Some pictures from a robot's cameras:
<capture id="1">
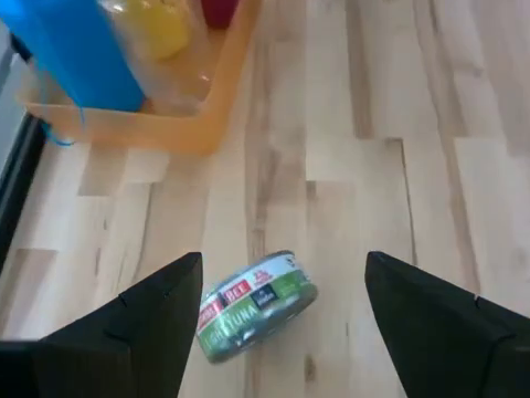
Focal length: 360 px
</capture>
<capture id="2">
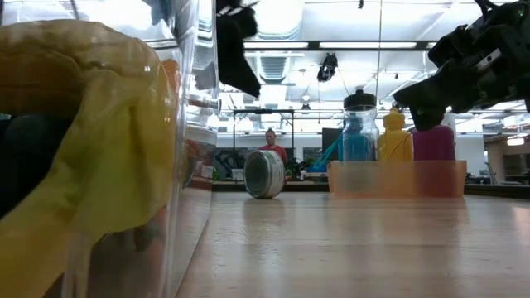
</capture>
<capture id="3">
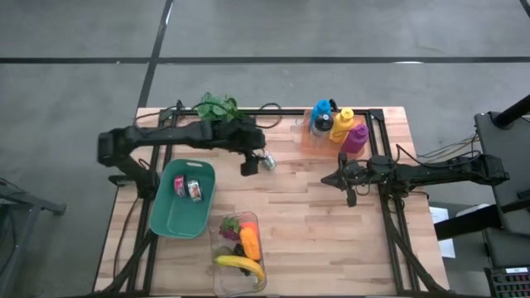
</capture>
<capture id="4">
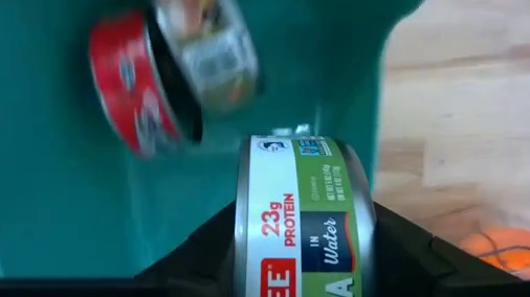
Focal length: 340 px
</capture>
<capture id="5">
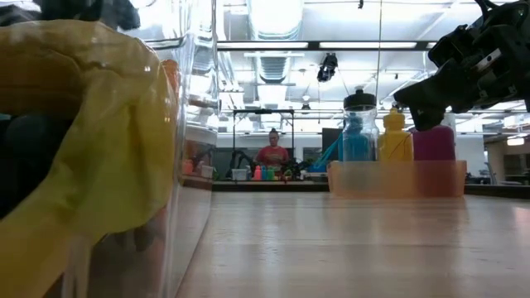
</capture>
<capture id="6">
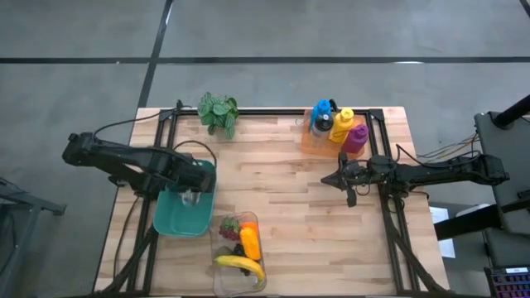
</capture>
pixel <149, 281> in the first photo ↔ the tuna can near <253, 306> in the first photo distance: 13 centimeters.
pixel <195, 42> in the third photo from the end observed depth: 18 centimeters.
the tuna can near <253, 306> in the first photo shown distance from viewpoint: 20 centimeters.
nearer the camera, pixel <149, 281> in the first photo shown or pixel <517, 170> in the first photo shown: Pixel <149, 281> in the first photo shown.
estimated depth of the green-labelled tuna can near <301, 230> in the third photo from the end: 8 centimeters.
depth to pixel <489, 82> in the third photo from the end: 27 centimeters.
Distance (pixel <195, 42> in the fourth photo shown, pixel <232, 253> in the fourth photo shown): 14 centimeters.
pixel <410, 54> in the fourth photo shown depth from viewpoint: 26 centimeters.
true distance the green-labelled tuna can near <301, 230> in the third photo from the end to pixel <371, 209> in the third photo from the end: 2 centimeters.
